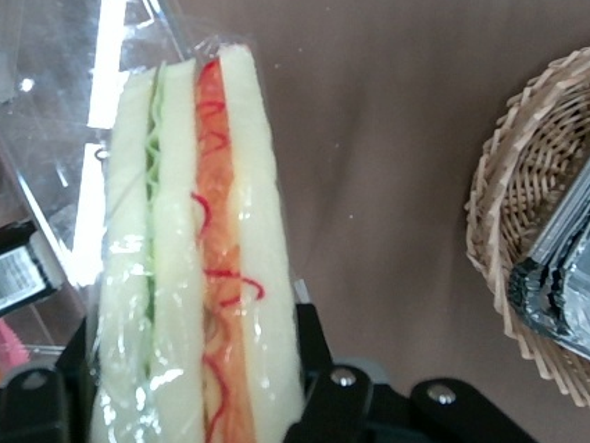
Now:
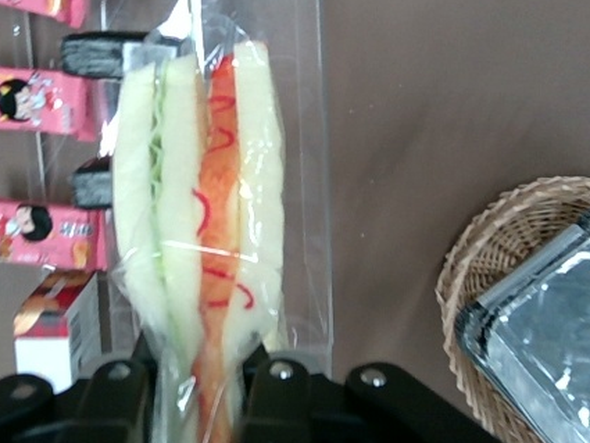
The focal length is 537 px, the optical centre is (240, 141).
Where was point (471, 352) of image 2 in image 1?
[544, 328]
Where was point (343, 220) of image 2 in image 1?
[319, 207]
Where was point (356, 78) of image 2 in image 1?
[266, 20]
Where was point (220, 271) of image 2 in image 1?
moved
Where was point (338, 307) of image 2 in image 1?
[353, 317]
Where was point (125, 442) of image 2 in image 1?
on the gripper
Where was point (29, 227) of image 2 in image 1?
out of view
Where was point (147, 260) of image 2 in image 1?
moved
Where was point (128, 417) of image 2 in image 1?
on the gripper
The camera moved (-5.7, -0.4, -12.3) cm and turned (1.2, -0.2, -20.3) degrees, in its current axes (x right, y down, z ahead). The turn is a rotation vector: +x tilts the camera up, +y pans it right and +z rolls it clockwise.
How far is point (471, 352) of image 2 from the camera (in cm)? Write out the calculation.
Match in image 1: (544, 328)
Lens distortion: small
Without the rotation = (544, 328) rotated by (-1.2, 0.2, 20.3) degrees = (463, 436)
Disparity in y = 436 - 352 = 84 px
Pixels from centre = 436 - 141 = 295 px
Depth = (focal length × move down - pixels from centre × move ahead) / disparity = (537 × (-0.4) - 295 × (-12.3)) / 84 = (-214.8 - (-3628.5)) / 84 = 3413.7 / 84 = 40.6 cm
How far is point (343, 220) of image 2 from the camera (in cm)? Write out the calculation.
Match in image 1: (319, 207)
Lens distortion: small
Without the rotation = (319, 207) rotated by (-1.2, 0.2, 20.3) degrees = (291, 242)
Disparity in x = 291 - 343 = -52 px
Pixels from centre = 291 - 240 = 51 px
Depth = (focal length × move right - pixels from centre × move ahead) / disparity = (537 × (-5.7) - 51 × (-12.3)) / (-52) = (-3060.9 - (-627.3)) / (-52) = -2433.6 / (-52) = 46.8 cm
